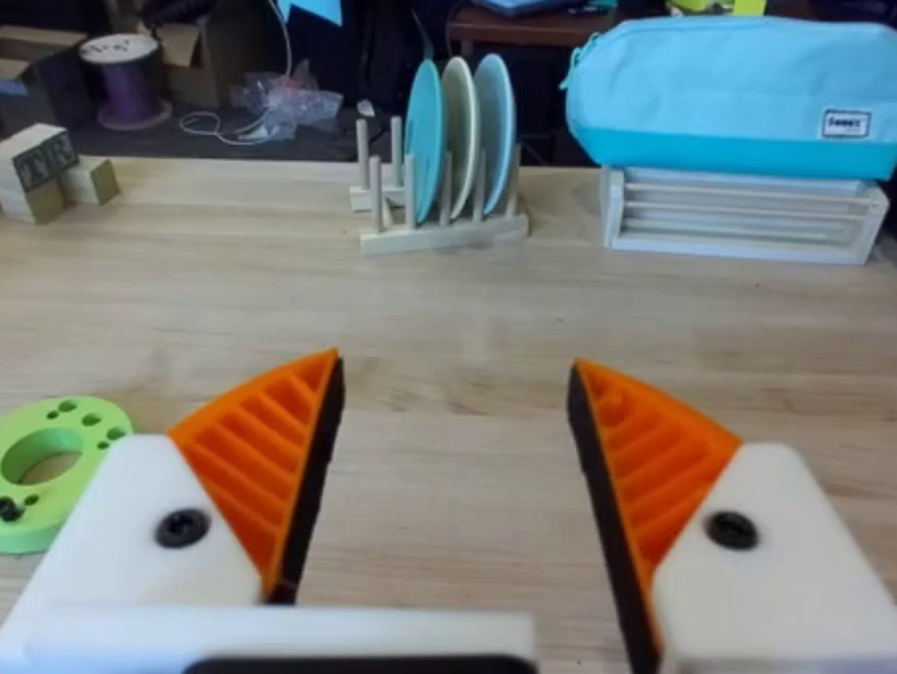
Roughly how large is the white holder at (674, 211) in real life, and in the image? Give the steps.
Actual span ≈ 18.5 cm
Edges: (603, 208), (880, 224)
Span in the image = √((880 − 603)² + (224 − 208)²) = 277 px
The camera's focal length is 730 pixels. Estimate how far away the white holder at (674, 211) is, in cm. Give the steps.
Depth = focal length × actual span ÷ span in the image = 730 × 18.5 ÷ 277 = 48.8 cm
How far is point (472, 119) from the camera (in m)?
0.468
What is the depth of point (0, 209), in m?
0.575
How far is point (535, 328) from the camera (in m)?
0.459
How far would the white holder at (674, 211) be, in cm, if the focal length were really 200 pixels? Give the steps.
Depth = focal length × actual span ÷ span in the image = 200 × 18.5 ÷ 277 = 13.4 cm
